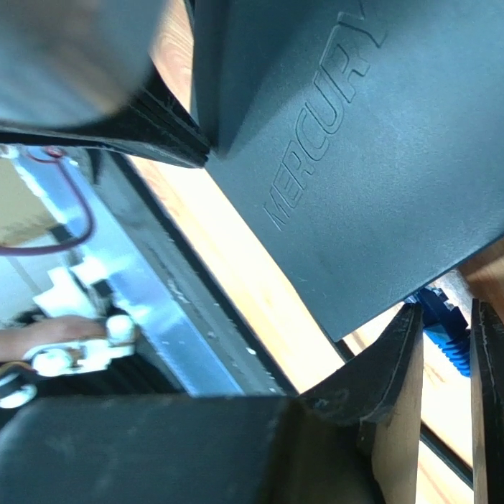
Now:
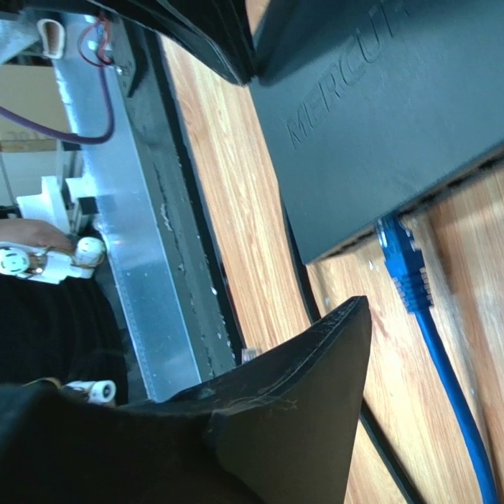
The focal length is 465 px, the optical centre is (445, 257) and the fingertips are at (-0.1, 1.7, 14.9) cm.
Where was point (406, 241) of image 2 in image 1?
[439, 303]
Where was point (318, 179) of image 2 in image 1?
[318, 262]
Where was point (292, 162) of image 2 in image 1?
[281, 243]
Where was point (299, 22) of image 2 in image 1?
[232, 89]
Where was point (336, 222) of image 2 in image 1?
[357, 305]
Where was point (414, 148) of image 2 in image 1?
[423, 227]
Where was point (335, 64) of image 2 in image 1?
[292, 139]
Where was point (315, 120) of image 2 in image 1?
[292, 200]
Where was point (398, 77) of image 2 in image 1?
[373, 149]
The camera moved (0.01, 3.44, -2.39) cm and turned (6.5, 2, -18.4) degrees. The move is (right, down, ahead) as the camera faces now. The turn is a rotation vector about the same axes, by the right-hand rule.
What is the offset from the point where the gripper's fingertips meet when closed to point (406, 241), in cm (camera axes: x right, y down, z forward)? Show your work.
In image 1: (439, 303)
Lens distortion: small
With the camera's turn undone = (439, 303) rotated by (-6.5, -2, 18.4) degrees = (400, 349)
Parallax in y = 349 - 241 = 108 px
Pixels from centre = 349 - 257 = 92 px
Depth = (focal length * move down - pixels from centre * move ahead) / parallax = (465 * 3.44 - 92 * (-2.39)) / 108 = (1599.6 - (-219.88)) / 108 = 1819.48 / 108 = 16.8 cm
Right of the camera = (x - centre x) * depth / focal length = (406 - 445) * 16.8 / 465 = -1.4 cm
Down from the camera = (y - centre y) * depth / focal length = (241 - 257) * 16.8 / 465 = -0.6 cm
From the fingertips = (right, down, depth) - fingertips = (-1.4, -0.6, 16.8) - (-0.1, 1.7, 14.9) = (-1.3, -2.3, 1.9) cm
Is that point where the fingertips would close? no
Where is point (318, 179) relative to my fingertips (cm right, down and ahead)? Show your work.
In image 1: (318, 262)
Lens distortion: small
With the camera's turn undone = (318, 262) rotated by (-6.5, -2, 18.4) degrees = (297, 271)
Parallax in y = 271 - 179 = 92 px
Pixels from centre = 271 - 257 = 14 px
Depth = (focal length * move down - pixels from centre * move ahead) / parallax = (465 * 3.44 - 14 * (-2.39)) / 92 = (1599.6 - (-33.46)) / 92 = 1633.06 / 92 = 17.8 cm
Right of the camera = (x - centre x) * depth / focal length = (318 - 445) * 17.8 / 465 = -4.9 cm
Down from the camera = (y - centre y) * depth / focal length = (179 - 257) * 17.8 / 465 = -3.0 cm
From the fingertips = (right, down, depth) - fingertips = (-4.9, -3.0, 17.8) - (-0.1, 1.7, 14.9) = (-4.8, -4.7, 2.9) cm
Is that point where the fingertips would close? no
